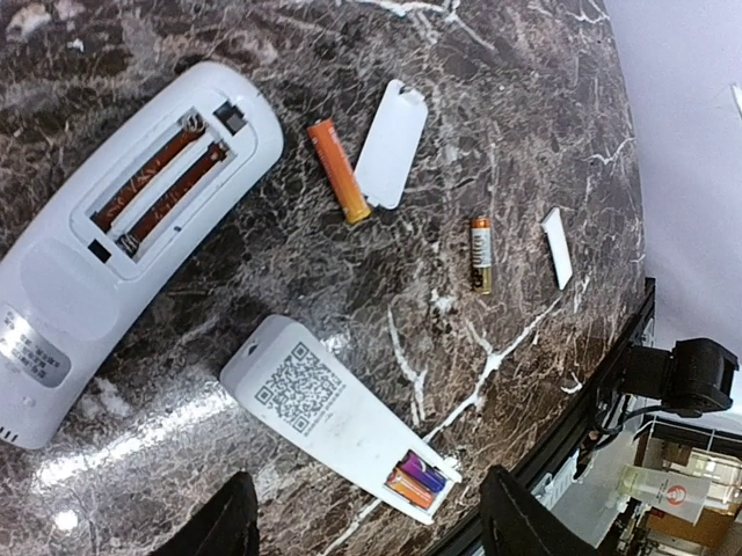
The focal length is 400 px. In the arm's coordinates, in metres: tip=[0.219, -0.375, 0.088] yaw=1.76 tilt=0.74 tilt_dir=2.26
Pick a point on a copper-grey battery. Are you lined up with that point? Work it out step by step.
Copper-grey battery: pixel (480, 225)
Where the gripper would land if it went straight down: (280, 425)
Offset right in the image ≈ 0.127 m
Offset up in the image ≈ 0.072 m
Image right, in the arm's axes = (cos(yaw), sin(yaw)) = (cos(1.76), sin(1.76)) = (-0.188, 0.982)
Image up, in the arm's axes = (-sin(yaw), cos(yaw)) = (-0.982, -0.188)
Move = offset right * image right + offset up * image up = 0.127 * (-0.188, 0.982) + 0.072 * (-0.982, -0.188) = (-0.095, 0.111) m
Target = tip + move = (0.219, -0.375) + (-0.095, 0.111) = (0.124, -0.264) m
Distance to move = sqrt((-0.095)^2 + 0.111^2) = 0.146 m
Lined up (within 0.02 m)? 0.146 >= 0.02, so no
